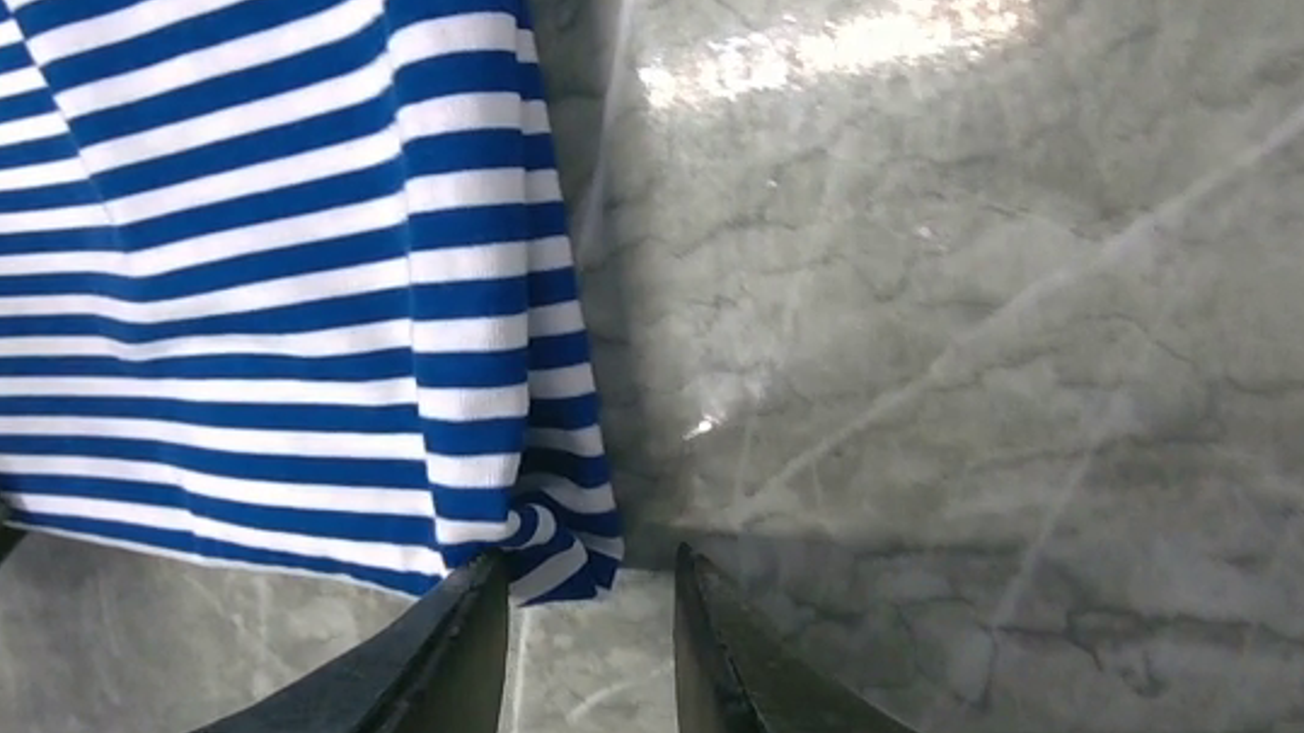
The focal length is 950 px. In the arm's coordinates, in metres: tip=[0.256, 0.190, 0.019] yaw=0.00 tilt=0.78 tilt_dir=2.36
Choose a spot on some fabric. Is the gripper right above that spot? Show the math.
Fabric: at (206, 151)
Going straight down, the gripper lands at: (587, 577)
Error right in the image ≈ -0.077 m
Error up in the image ≈ 0.062 m
Image right, in the arm's axes = (cos(yaw), sin(yaw)) = (cos(0.00), sin(0.00)) = (1.000, 0.000)
Image up, in the arm's axes = (-sin(yaw), cos(yaw)) = (0.000, 1.000)
Move = error right × image right + error up × image up = -0.077 × (1.000, 0.000) + 0.062 × (0.000, 1.000) = (-0.077, 0.062) m
Goal = tip + move = (0.256, 0.190) + (-0.077, 0.062) = (0.179, 0.252) m
Length of the move = √((-0.077)² + 0.062²) = 0.099 m
Lined up (within 0.02 m)? 0.099 ≥ 0.02, so no
